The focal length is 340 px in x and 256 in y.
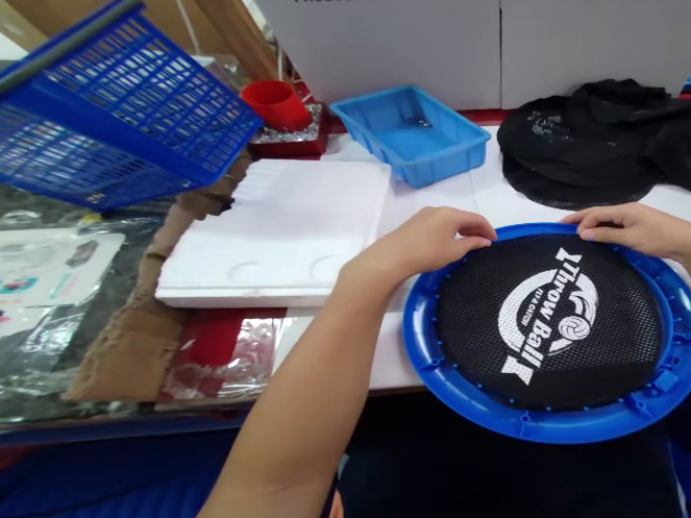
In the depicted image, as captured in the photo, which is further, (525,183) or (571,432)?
(525,183)

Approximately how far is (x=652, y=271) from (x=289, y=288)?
1.214 ft

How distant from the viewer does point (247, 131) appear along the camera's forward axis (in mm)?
474

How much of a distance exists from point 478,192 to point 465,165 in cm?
5.5

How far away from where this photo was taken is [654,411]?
0.195 m

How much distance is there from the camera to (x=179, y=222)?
1.532 ft

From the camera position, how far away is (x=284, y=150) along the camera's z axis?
579mm

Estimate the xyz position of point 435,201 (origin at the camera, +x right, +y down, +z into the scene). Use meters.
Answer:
(0.110, -0.101, 0.446)

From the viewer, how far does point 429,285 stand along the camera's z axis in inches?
13.84

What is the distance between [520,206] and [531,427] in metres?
0.331

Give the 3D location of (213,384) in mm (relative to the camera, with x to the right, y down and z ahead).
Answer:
(-110, 155, 395)

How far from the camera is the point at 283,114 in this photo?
0.591m

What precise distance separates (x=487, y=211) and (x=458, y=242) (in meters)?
0.129

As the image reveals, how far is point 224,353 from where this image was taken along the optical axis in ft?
1.351

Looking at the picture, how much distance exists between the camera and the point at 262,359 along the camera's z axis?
39.1cm

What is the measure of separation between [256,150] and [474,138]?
0.309 metres

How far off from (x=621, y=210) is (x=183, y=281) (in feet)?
1.440

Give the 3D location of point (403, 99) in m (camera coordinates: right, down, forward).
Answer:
(0.085, -0.314, 0.543)

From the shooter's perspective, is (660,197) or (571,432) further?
(660,197)

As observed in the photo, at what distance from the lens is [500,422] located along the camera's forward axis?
0.802 feet
